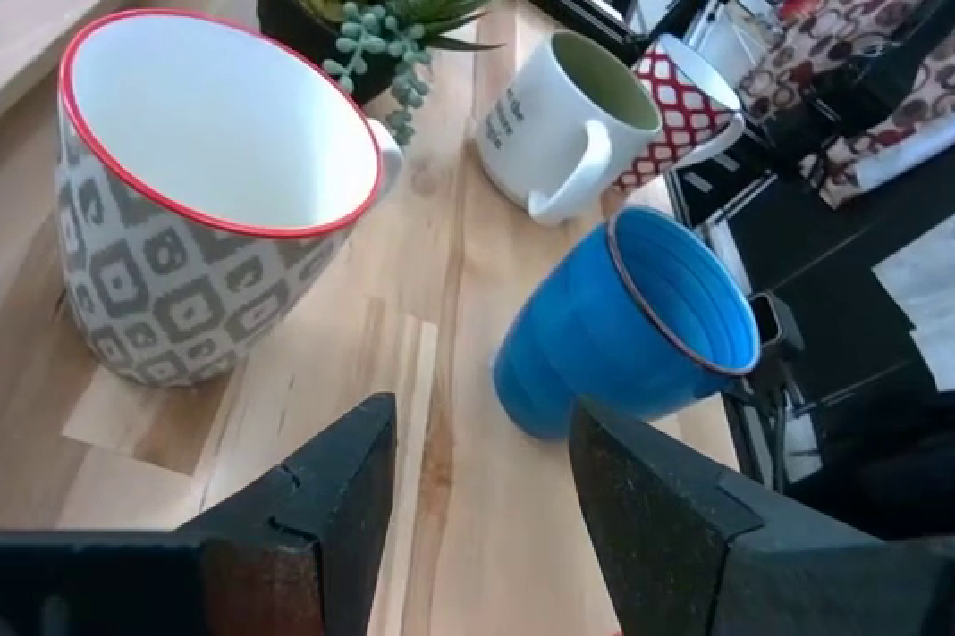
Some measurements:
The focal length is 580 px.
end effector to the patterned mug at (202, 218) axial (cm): 3.5
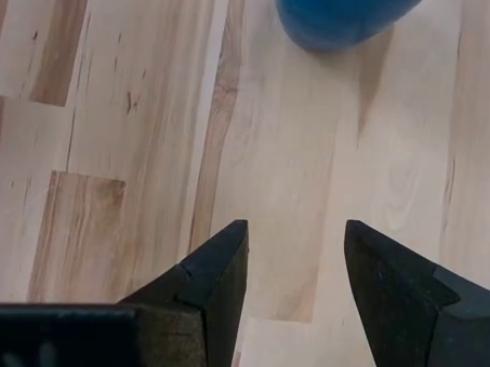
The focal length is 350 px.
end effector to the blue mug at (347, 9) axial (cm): 9.0
